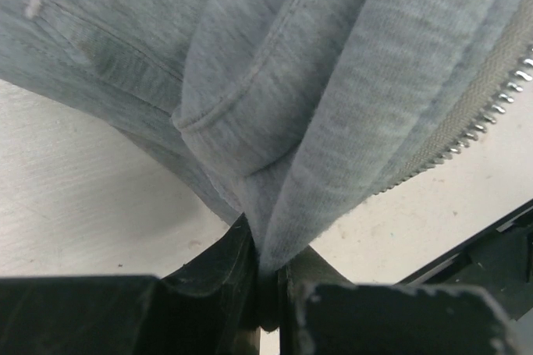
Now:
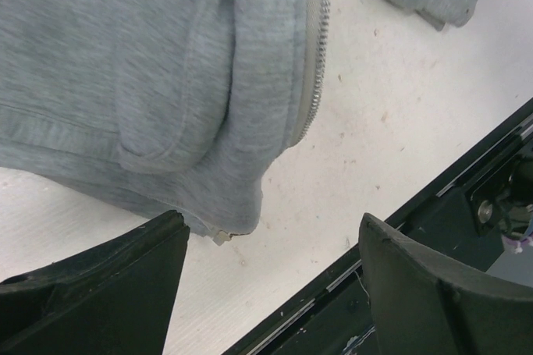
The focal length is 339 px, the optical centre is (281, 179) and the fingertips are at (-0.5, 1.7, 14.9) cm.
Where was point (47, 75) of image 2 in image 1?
[159, 1]
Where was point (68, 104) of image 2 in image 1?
[172, 45]
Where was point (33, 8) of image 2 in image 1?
out of view
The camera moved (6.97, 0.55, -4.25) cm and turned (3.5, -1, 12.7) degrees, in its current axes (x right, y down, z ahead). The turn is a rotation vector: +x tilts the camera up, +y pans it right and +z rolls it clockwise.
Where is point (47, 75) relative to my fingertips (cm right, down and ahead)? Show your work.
In image 1: (159, 1)
Lens distortion: small
Corrected for the turn = (159, 1) rotated by (-3.5, 1, -12.7) degrees = (136, 57)
Shift in x = 136 - 47 = 89 px
Pixels from centre = 136 - 281 = -145 px
Depth = (focal length * move right - pixels from centre * move ahead) / shift = (339 * 6.97 - (-145) * (-4.25)) / 89 = (2362.83 - 616.25) / 89 = 1746.58 / 89 = 19.6 cm
Right of the camera: about -13.8 cm
Down from the camera: about -6.1 cm
From the fingertips = (right, down, depth) - fingertips = (-13.8, -6.1, 19.6) - (-0.5, 1.7, 14.9) = (-13.3, -7.8, 4.7) cm
If I closed now, would that point be between the fingertips? no
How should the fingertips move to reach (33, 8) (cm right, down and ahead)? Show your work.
In image 1: out of view, so can't triangulate
Estimated depth: about 17.6 cm
Right of the camera: about -13.1 cm
Down from the camera: about -9.1 cm
From the fingertips = (right, down, depth) - fingertips = (-13.1, -9.1, 17.6) - (-0.5, 1.7, 14.9) = (-12.6, -10.8, 2.7) cm
If I closed now, would that point be between the fingertips? no
